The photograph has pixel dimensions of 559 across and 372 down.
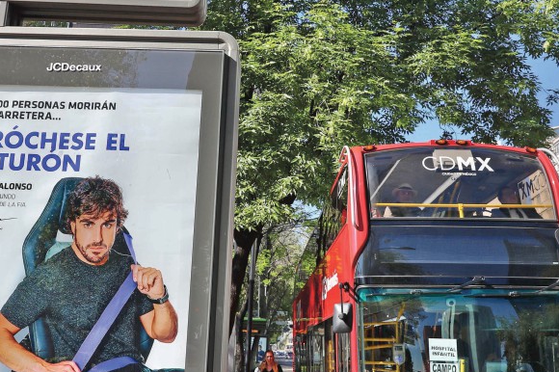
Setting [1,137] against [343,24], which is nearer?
[1,137]

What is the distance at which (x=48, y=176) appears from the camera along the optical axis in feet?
10.1

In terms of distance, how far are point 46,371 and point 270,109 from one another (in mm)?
9604

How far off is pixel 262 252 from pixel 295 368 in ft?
38.3

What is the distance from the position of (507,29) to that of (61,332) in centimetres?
1299

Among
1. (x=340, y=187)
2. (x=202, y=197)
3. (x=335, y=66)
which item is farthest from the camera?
(x=335, y=66)

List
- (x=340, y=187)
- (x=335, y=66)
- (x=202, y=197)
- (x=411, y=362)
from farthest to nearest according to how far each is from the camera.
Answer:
1. (x=335, y=66)
2. (x=340, y=187)
3. (x=411, y=362)
4. (x=202, y=197)

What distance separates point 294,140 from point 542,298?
17.7ft

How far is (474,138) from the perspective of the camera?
1486 cm

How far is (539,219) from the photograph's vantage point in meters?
8.12

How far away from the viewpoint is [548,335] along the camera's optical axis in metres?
7.66

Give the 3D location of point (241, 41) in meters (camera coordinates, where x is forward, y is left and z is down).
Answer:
(13.26, 0.70, -2.64)

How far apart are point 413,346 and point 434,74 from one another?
23.6 feet

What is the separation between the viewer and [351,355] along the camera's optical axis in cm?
810

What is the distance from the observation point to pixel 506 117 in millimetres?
14941

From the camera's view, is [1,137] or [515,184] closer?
[1,137]

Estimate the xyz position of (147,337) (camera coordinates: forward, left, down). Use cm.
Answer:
(286, 52, 60)

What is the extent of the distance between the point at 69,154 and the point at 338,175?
740 centimetres

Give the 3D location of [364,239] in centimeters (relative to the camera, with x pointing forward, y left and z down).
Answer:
(802, -94, 59)

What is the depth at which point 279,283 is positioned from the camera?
1860 inches

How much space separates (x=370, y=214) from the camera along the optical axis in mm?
8275

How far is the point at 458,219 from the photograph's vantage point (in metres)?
8.06

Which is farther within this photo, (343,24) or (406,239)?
(343,24)
